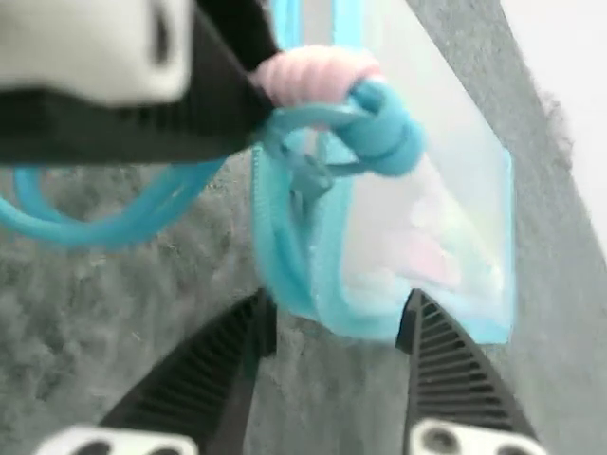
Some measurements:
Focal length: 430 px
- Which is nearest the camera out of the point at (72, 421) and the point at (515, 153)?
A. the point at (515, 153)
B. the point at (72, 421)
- B
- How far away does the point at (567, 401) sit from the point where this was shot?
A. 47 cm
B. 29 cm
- B
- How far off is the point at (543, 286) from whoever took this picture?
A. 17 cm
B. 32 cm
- B
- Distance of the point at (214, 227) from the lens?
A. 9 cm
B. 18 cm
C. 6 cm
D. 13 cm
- B
